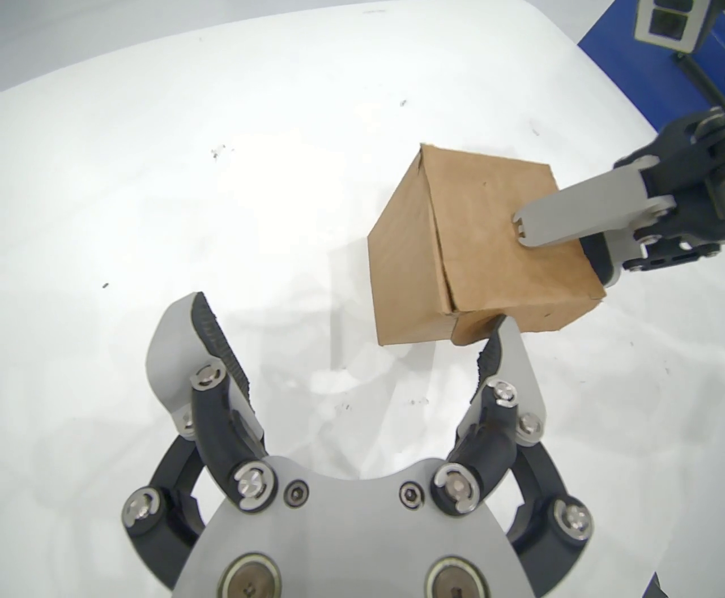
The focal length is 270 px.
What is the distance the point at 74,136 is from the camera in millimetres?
166

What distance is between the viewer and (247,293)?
0.539 feet

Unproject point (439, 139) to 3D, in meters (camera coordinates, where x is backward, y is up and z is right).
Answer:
(-0.245, 0.154, 0.080)

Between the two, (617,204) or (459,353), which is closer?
(617,204)

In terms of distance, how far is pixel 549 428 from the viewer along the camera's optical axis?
188mm

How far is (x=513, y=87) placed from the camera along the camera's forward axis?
303 millimetres

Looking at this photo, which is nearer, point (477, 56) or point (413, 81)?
point (413, 81)

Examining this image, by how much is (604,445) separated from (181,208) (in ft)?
1.147

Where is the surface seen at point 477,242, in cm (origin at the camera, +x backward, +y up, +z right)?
(-11.6, 2.8, 5.3)

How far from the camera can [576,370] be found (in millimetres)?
209

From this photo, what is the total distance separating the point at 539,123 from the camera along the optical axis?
29.5 cm

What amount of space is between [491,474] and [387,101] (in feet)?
0.960

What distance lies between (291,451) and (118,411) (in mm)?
91

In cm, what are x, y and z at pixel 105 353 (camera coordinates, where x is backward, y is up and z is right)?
(-13.7, -2.5, -13.1)

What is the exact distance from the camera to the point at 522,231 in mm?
118

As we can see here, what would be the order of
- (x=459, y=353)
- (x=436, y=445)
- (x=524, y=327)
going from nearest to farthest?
1. (x=524, y=327)
2. (x=436, y=445)
3. (x=459, y=353)

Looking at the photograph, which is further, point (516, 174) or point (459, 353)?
point (459, 353)

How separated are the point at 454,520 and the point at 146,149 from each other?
0.829ft

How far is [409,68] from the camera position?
266 mm

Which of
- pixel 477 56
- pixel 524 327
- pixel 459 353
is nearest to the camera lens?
pixel 524 327

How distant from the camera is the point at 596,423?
200mm

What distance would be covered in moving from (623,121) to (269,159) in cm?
51.0

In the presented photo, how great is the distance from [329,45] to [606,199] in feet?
0.941
